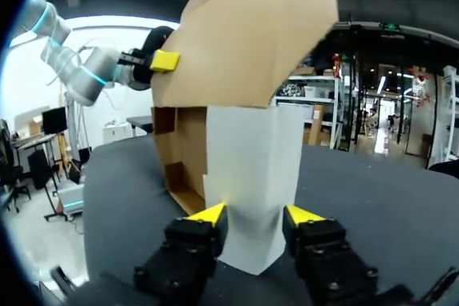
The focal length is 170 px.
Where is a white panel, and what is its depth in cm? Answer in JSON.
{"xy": [255, 159], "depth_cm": 9.0}
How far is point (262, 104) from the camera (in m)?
0.09
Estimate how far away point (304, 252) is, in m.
0.06
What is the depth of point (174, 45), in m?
0.18
